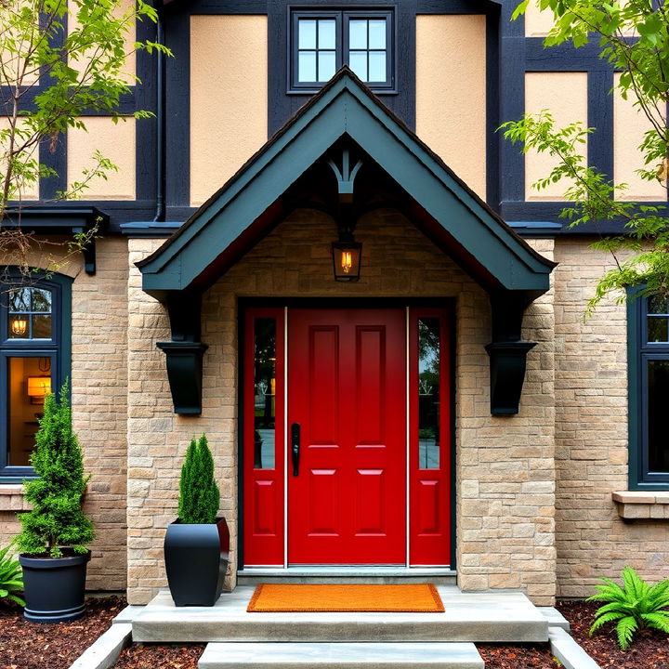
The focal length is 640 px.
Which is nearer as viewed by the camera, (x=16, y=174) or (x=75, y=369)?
(x=16, y=174)

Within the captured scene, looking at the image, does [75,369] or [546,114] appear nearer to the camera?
[546,114]

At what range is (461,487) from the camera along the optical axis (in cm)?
558

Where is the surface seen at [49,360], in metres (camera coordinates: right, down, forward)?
(-2.85, 0.26, 6.43)

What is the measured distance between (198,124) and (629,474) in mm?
5389

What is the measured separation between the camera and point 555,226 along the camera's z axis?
5660 millimetres

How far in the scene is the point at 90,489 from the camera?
630 cm

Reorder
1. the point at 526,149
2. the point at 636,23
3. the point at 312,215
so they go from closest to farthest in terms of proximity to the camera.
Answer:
the point at 636,23, the point at 526,149, the point at 312,215

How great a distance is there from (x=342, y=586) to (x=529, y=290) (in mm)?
2984

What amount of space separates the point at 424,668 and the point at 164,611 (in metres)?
2.04

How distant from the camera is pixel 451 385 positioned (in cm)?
590

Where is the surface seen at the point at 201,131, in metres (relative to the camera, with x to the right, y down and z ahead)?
(-1.32, -2.00, 6.34)

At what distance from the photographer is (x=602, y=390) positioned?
6.16m

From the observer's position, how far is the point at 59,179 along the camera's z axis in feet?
21.2

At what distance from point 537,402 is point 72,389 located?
4.42 m

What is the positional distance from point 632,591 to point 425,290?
3.02 meters

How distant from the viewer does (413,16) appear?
251 inches

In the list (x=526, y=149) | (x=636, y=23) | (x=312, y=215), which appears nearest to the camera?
(x=636, y=23)

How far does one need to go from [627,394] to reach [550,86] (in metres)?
3.06

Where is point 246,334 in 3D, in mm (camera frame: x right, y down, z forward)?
(-815, -4, 5965)

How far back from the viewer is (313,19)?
6449 millimetres

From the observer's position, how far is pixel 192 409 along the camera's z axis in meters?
5.56

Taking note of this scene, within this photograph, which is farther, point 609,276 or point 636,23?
point 609,276
